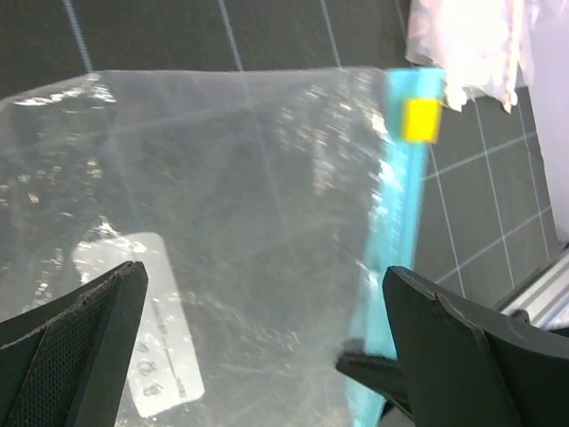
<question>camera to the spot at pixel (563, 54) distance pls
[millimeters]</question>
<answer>576 millimeters.</answer>
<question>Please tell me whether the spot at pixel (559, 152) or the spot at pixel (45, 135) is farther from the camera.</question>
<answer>The spot at pixel (559, 152).</answer>
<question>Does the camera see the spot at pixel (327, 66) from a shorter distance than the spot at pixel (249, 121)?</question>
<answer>No.</answer>
